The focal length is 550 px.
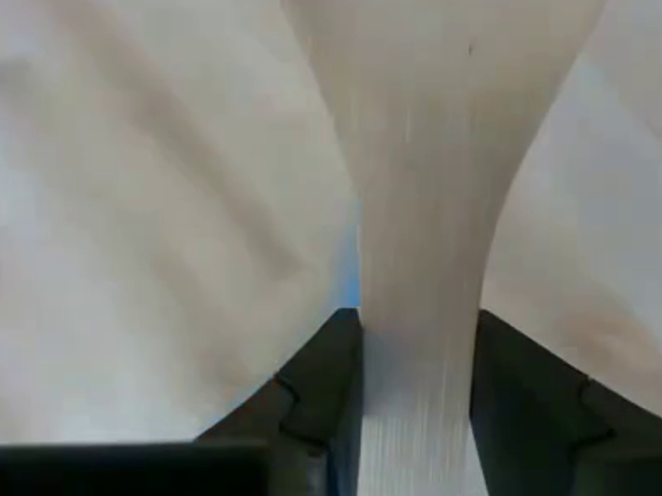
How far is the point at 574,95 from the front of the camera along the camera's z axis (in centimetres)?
18.4

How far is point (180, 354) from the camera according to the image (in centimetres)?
23.7

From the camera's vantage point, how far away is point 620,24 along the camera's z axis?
17.7 cm

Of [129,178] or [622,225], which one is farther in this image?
[129,178]

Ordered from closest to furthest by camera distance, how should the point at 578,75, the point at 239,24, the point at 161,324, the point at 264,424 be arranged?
the point at 264,424, the point at 578,75, the point at 239,24, the point at 161,324

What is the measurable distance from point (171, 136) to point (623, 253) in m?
0.178

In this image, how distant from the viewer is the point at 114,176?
23.3 centimetres

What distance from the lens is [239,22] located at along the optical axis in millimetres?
210

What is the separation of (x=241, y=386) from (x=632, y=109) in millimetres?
183

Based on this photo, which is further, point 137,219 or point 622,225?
point 137,219

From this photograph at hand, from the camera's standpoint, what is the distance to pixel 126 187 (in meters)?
0.232

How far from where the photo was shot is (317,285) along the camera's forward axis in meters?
0.218

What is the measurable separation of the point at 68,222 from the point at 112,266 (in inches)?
1.08

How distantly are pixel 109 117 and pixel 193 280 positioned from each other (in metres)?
0.075

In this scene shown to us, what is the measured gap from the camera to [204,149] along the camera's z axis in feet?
0.726

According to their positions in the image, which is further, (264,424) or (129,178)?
(129,178)

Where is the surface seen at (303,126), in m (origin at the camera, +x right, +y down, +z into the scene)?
(-0.010, -0.047, 0.210)

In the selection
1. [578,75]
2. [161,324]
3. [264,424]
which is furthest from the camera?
[161,324]

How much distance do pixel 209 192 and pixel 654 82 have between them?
0.552 ft

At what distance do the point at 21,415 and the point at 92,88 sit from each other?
6.06 inches

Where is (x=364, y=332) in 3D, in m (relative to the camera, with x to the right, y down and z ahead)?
(0.006, 0.015, 0.095)

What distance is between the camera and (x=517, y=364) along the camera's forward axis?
0.079 meters

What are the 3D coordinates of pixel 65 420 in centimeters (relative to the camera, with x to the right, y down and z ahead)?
(-12.0, 7.9, 25.7)
